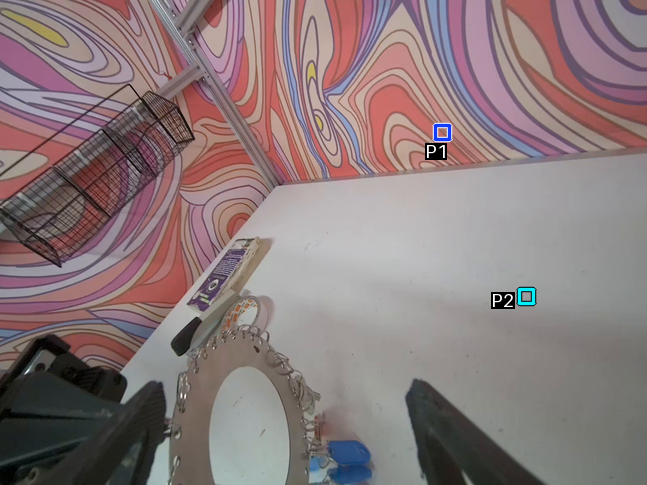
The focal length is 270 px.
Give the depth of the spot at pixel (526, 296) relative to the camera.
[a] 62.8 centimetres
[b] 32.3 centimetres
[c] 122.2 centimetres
b

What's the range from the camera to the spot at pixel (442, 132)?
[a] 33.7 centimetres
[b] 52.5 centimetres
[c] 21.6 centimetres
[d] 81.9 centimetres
b

